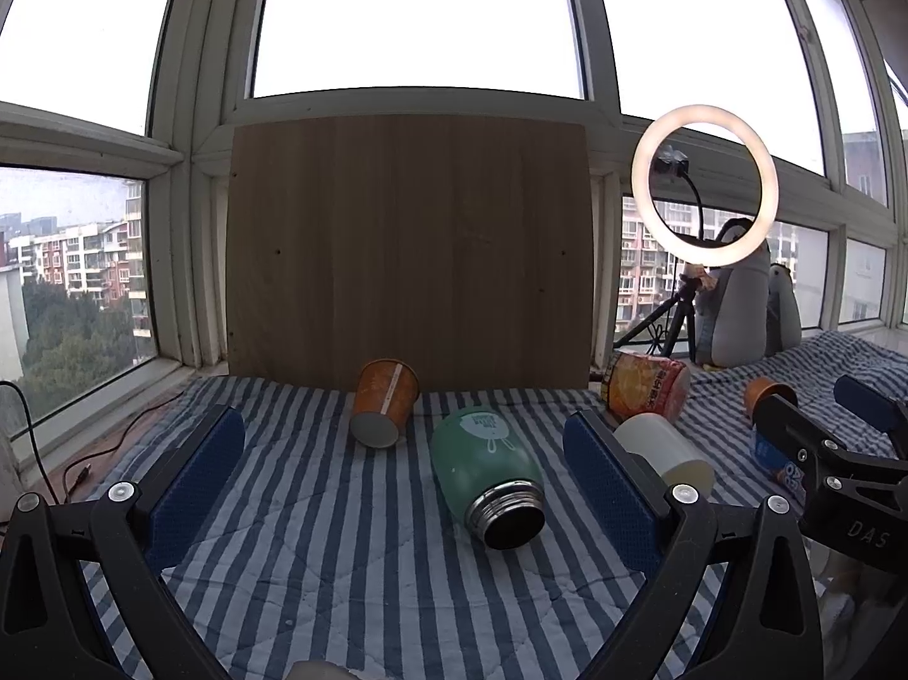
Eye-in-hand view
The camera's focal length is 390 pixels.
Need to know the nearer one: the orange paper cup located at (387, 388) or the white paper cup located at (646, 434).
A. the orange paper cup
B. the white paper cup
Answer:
B
